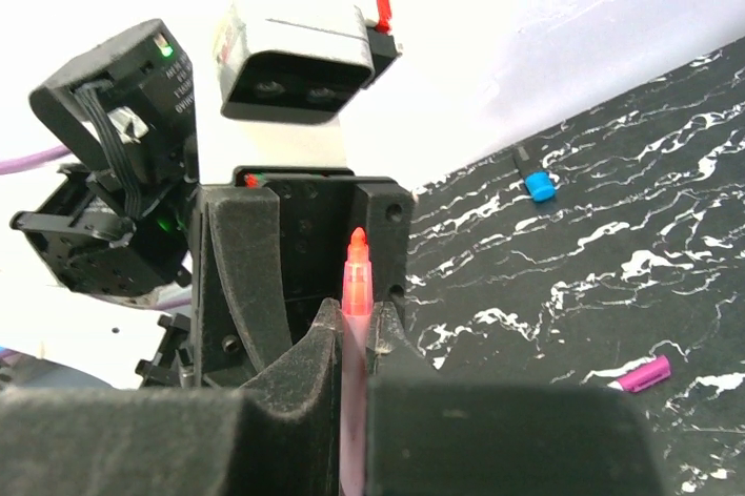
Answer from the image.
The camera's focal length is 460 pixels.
**Estimate how far the magenta cap at [642, 374] sits to the left or right of the gripper tips.**
210 mm right

**Still short of the magenta cap at [642, 374] after the jaws advance 200 mm straight ahead? True or false?**
False

**how far is the hand from the pink pen at [358, 275] at the finger tips**
19 mm

